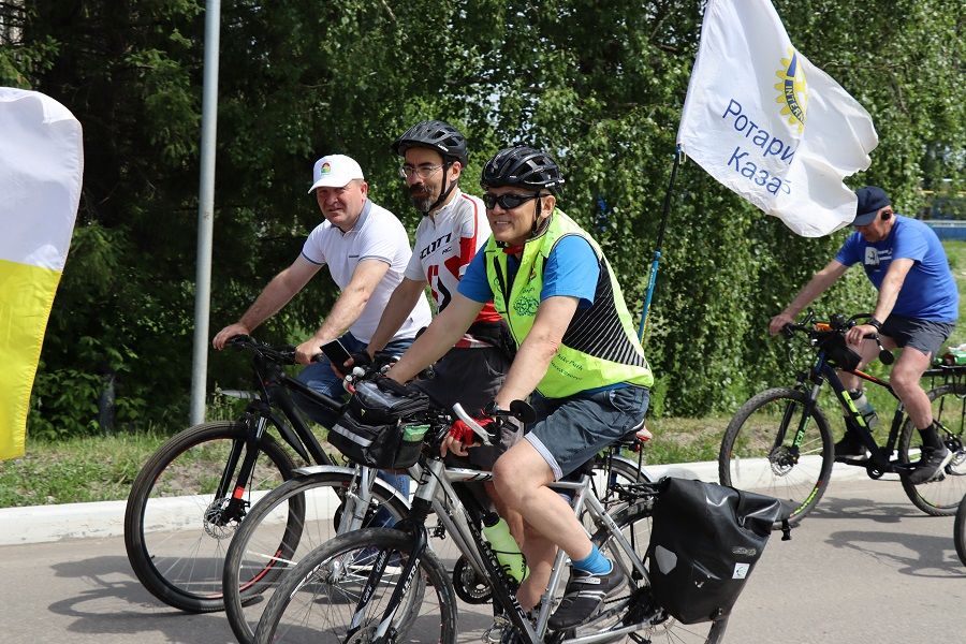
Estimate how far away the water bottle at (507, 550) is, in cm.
421.9
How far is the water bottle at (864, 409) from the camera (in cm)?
705.9
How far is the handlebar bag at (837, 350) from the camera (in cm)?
687.5
